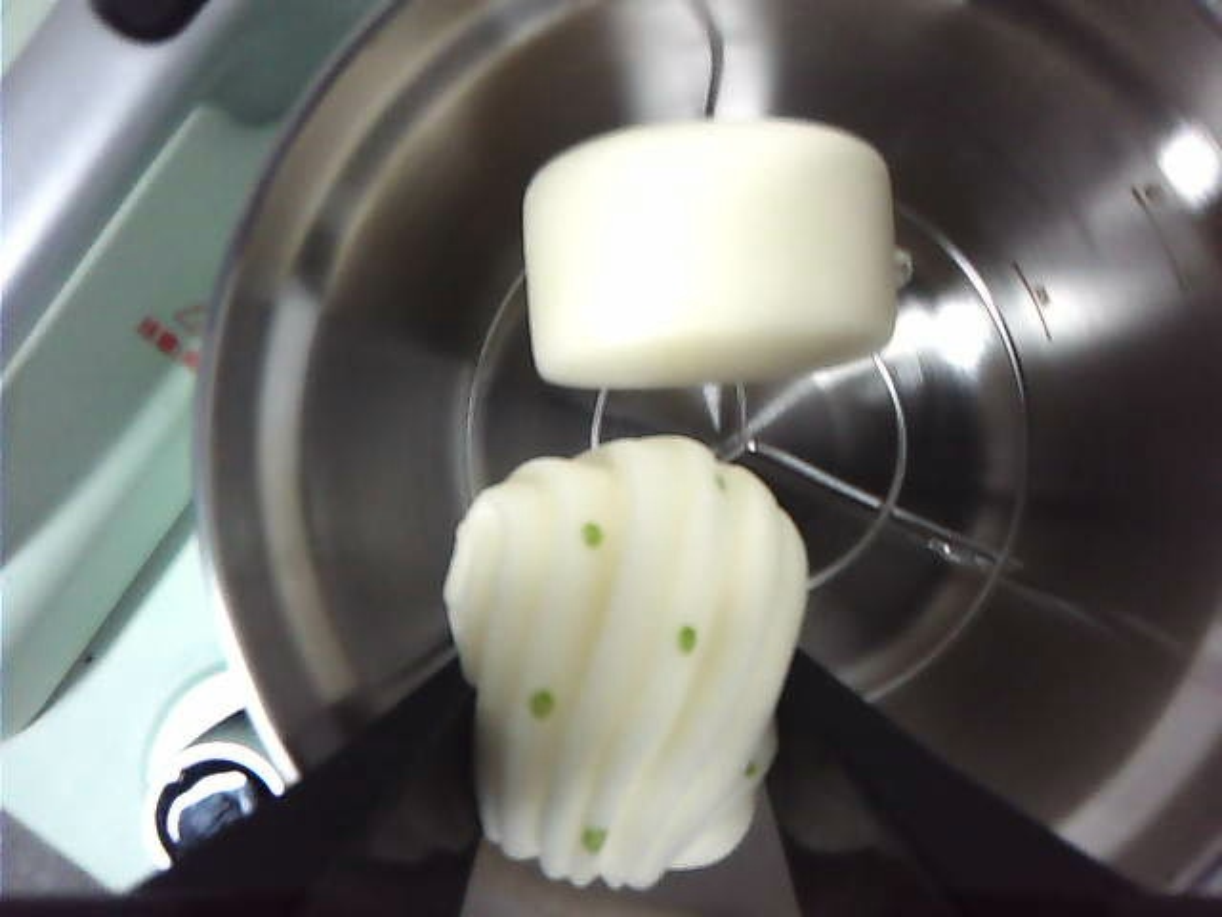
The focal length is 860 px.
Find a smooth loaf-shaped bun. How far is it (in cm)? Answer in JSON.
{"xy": [711, 251], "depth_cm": 12.4}
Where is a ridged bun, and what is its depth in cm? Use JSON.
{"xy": [629, 652], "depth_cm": 9.1}
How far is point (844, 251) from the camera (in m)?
0.126
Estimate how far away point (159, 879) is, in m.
0.068
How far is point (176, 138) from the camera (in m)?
0.151
